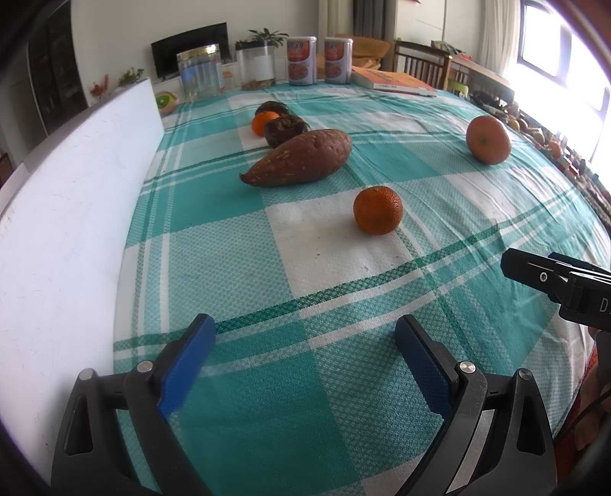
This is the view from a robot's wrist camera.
How far away from the viewer does point (298, 224) sit?
[1] 3cm
[2] 2cm
[3] 7cm
[4] 16cm
Answer: [4] 16cm
Under 8cm from the camera, point (272, 378)?
[1] Yes
[2] No
Answer: [2] No
What's the front-to-back distance from point (187, 400) to point (444, 194), relative to the camera?
[1] 9cm
[2] 5cm
Answer: [1] 9cm
Please report the distance between the lens and point (373, 430).
[1] 8cm
[2] 4cm
Answer: [1] 8cm
I'd like to know the distance between point (271, 155) and point (275, 214).
[1] 35cm
[2] 18cm
[3] 5cm
[4] 9cm
Answer: [3] 5cm
For this image, determine the depth of point (275, 214).
[1] 16cm
[2] 31cm
[3] 57cm
[4] 107cm
Answer: [1] 16cm
What's the depth of point (271, 155) in this frame?
[1] 16cm
[2] 30cm
Answer: [1] 16cm
